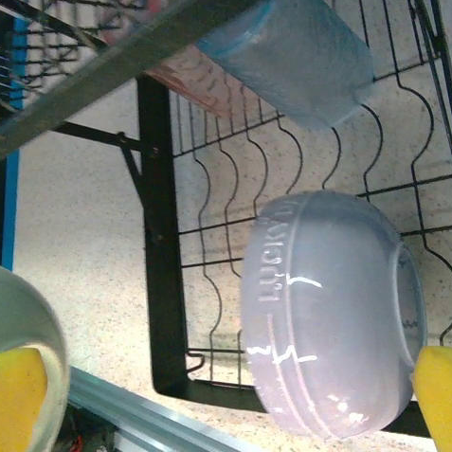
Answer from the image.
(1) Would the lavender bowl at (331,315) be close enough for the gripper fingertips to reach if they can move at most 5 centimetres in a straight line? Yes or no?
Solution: no
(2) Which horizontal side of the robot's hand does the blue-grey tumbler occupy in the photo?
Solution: right
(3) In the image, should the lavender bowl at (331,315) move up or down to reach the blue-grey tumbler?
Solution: up
